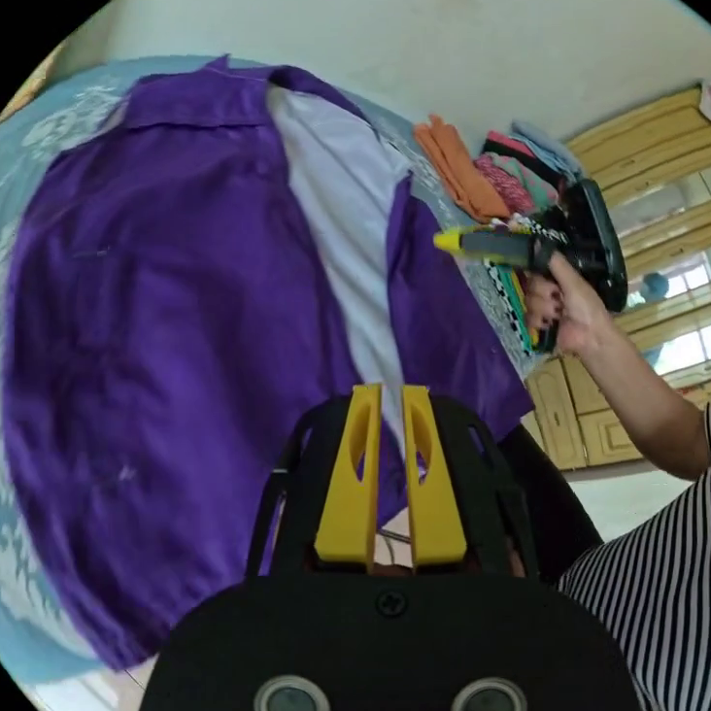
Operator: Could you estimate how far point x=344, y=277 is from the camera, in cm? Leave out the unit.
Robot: 34.2
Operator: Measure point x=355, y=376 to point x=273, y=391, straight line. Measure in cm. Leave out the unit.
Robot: 9.5
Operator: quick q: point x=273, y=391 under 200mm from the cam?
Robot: No.
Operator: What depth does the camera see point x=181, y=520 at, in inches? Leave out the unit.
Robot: 6.1
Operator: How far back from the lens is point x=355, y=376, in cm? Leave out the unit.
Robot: 29.7
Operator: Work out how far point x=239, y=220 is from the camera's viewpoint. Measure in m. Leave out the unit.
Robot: 0.278
